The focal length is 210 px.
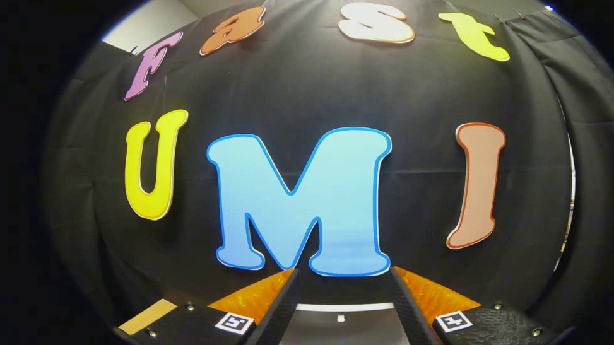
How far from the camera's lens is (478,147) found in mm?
281

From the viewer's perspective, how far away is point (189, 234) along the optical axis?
0.392 meters

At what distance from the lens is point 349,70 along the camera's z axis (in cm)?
33.9

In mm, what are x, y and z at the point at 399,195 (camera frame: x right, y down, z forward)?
(154, 43, 311)

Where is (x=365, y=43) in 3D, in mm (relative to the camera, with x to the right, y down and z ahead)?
(108, -323, 338)

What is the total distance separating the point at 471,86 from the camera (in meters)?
0.286

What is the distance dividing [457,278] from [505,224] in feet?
0.608

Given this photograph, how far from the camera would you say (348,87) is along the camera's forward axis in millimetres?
336

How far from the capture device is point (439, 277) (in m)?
0.303

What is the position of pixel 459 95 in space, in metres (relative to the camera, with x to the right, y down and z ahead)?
(0.296, -0.188, 0.292)

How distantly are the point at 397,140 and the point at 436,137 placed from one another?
0.259 ft

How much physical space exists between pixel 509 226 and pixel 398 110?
0.409 meters

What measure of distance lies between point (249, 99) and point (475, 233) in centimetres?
55.8

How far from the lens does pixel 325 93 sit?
343mm

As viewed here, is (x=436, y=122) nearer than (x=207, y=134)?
Yes

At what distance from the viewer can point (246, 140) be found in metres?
0.357

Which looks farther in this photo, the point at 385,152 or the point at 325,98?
the point at 325,98

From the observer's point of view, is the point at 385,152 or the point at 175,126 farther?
the point at 175,126

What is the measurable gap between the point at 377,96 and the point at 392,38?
198 millimetres

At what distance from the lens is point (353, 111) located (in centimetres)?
33.0

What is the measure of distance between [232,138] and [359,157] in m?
0.236
